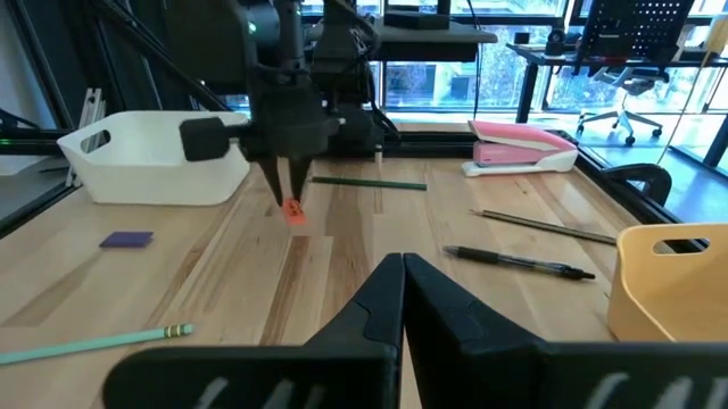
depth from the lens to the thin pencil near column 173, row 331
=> Around 289 mm
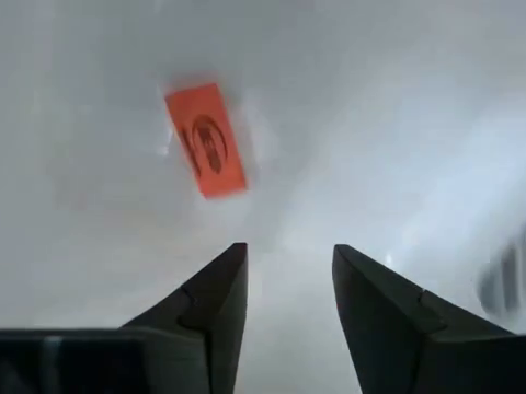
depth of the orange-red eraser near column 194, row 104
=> Around 136 mm
